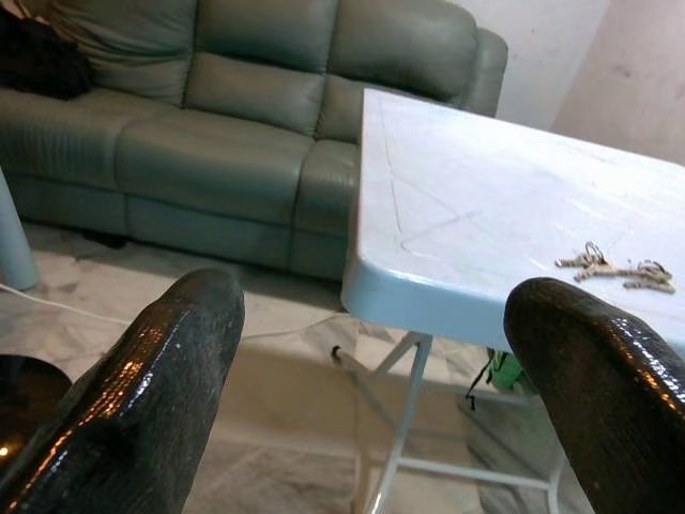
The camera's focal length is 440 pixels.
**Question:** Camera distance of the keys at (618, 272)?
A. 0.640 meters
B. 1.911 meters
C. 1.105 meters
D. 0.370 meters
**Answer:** D. 0.370 meters

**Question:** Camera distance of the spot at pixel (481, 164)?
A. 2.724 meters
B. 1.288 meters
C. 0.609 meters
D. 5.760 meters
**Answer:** C. 0.609 meters

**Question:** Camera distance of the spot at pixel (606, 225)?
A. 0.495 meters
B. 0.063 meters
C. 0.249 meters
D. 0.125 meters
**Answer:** A. 0.495 meters

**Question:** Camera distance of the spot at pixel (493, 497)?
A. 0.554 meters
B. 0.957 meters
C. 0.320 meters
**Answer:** B. 0.957 meters

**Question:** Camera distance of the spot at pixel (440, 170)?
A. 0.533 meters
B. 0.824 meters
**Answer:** A. 0.533 meters

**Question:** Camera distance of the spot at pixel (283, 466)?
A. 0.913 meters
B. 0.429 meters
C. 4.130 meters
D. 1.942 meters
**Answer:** A. 0.913 meters

